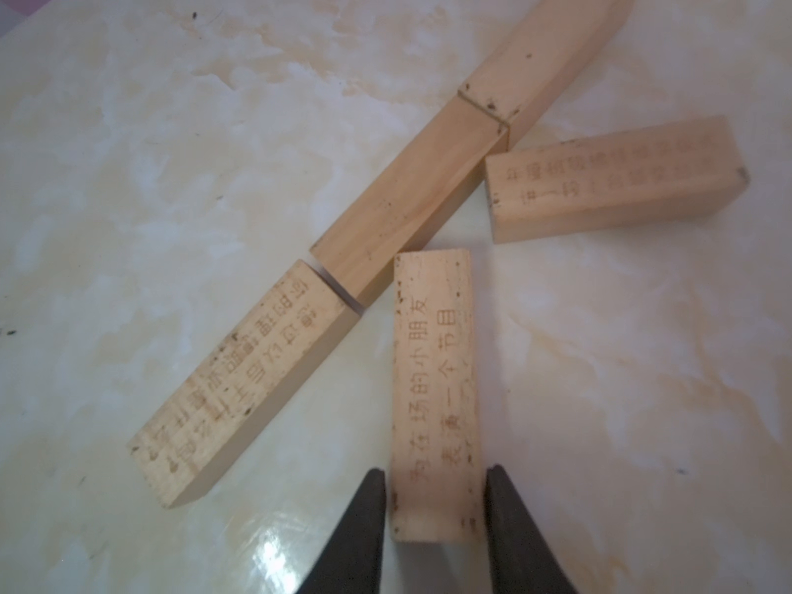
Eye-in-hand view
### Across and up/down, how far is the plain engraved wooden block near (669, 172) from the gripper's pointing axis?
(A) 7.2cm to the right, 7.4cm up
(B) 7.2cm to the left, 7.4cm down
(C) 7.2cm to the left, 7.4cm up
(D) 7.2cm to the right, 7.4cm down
(A)

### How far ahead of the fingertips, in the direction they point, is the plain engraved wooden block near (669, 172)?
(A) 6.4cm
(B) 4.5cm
(B)

